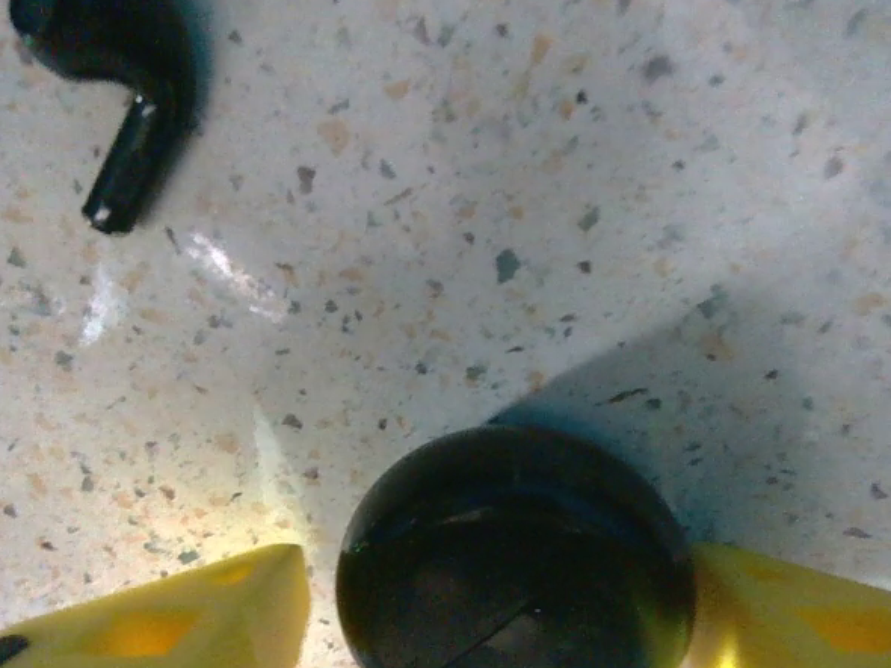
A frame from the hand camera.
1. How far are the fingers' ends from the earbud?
Approximately 8.6 centimetres.
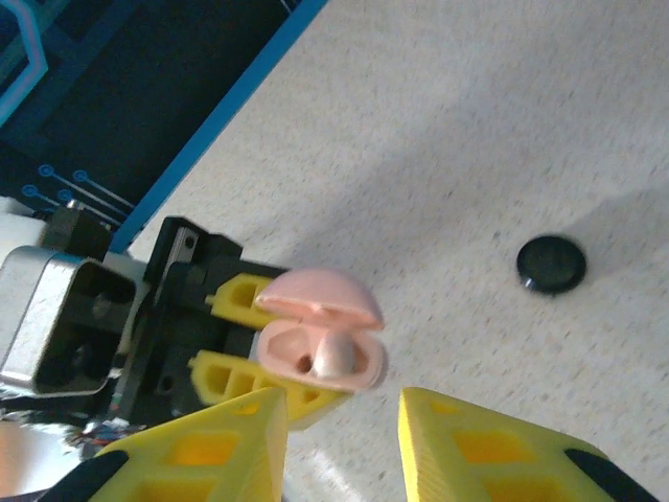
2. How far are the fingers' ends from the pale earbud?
Approximately 4.2 centimetres.
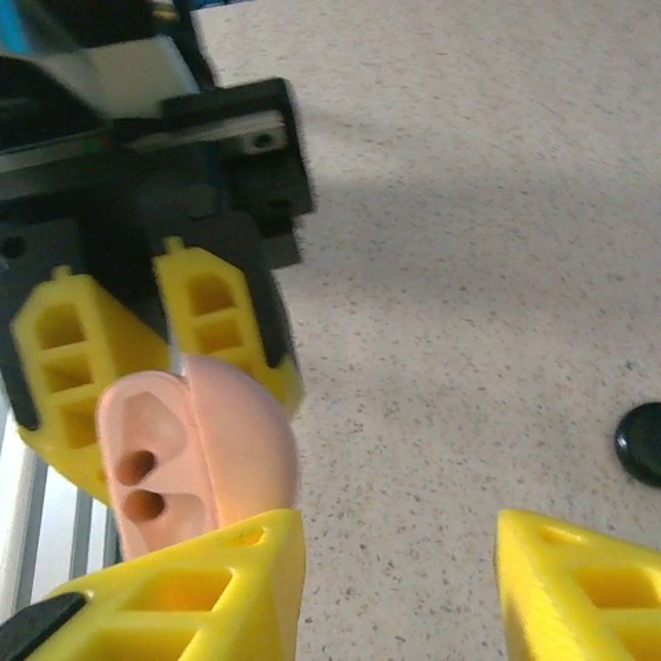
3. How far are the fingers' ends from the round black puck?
Approximately 24.5 centimetres.
